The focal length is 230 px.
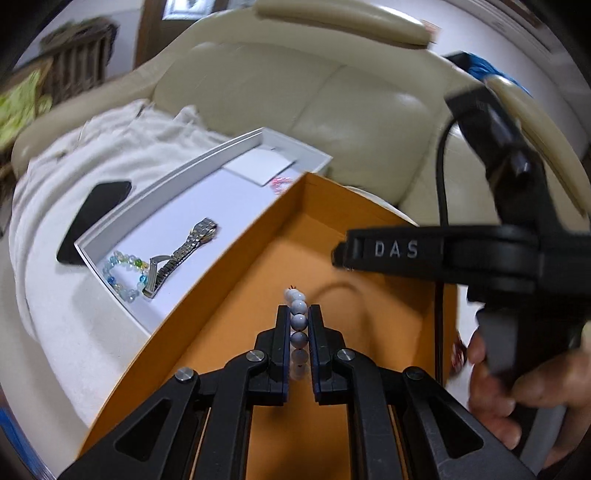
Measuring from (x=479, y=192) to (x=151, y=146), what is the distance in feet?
1.928

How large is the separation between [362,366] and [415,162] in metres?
0.403

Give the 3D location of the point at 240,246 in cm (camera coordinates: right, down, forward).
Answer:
(-4.3, -0.6, 17.6)

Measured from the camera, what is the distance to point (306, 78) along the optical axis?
35.2 centimetres

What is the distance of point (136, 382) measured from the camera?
104 millimetres

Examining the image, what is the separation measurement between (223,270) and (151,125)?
39.2 cm

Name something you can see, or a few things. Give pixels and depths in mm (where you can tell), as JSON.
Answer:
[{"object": "metal watch band", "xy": [181, 254]}, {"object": "white card", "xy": [262, 164], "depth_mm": 329}, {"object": "pale blue-green bead bracelet", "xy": [122, 273]}, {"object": "white bead bracelet", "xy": [298, 321]}]

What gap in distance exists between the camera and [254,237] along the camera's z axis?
193 mm

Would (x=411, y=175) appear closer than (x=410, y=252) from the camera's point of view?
No

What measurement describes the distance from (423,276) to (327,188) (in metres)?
0.183

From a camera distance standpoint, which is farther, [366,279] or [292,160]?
[292,160]

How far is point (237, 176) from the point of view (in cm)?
30.1

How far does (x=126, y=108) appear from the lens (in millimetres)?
378

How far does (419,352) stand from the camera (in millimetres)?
189

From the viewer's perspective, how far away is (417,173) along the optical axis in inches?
14.10

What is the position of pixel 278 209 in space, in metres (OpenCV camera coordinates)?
(-0.016, -0.042, 0.213)

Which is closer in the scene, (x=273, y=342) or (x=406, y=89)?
(x=273, y=342)

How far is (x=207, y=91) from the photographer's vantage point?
386mm
